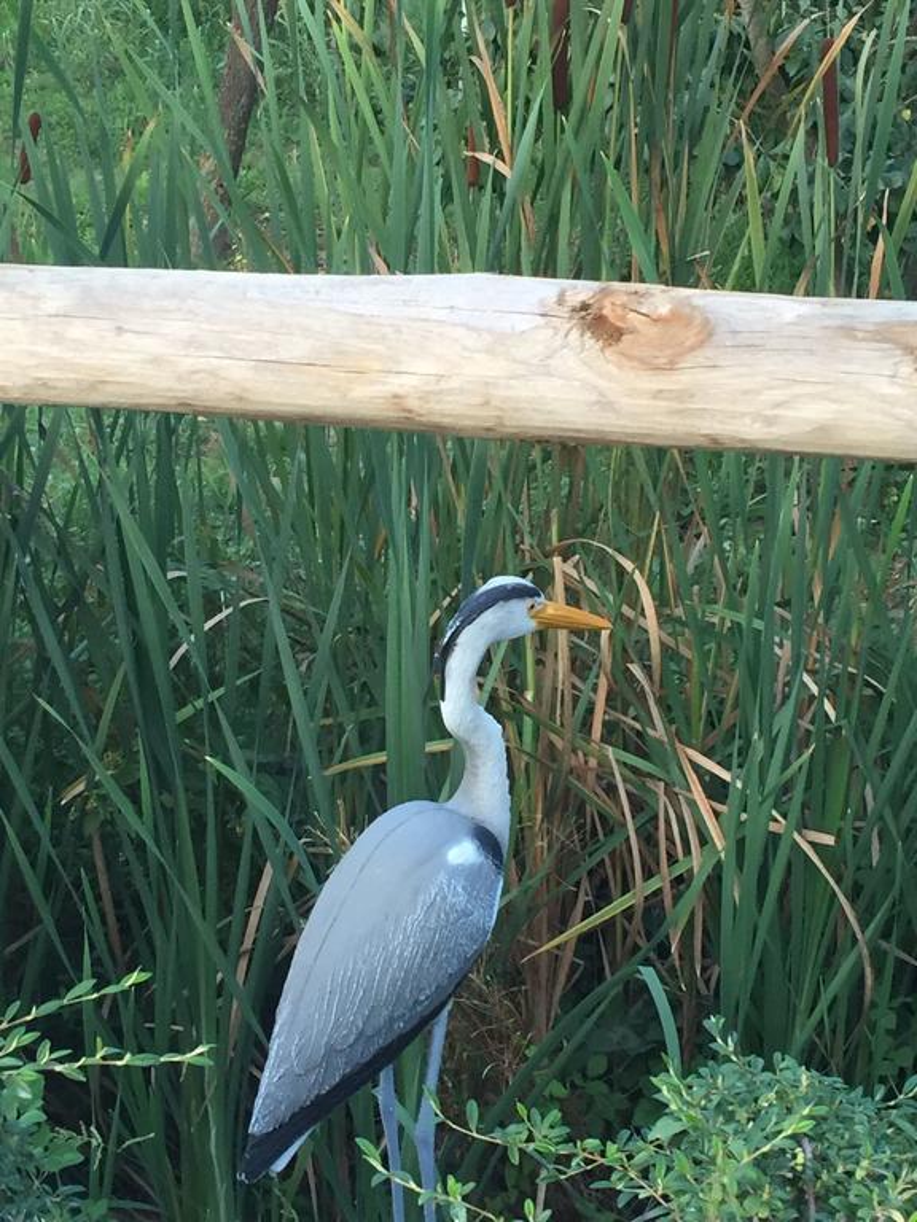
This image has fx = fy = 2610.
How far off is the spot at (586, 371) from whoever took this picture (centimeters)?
about 207 cm
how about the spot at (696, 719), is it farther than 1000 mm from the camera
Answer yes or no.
yes
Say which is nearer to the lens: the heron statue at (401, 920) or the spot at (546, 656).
the heron statue at (401, 920)
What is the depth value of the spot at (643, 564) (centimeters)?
about 285 cm
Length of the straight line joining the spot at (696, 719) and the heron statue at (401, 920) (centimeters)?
about 55 cm
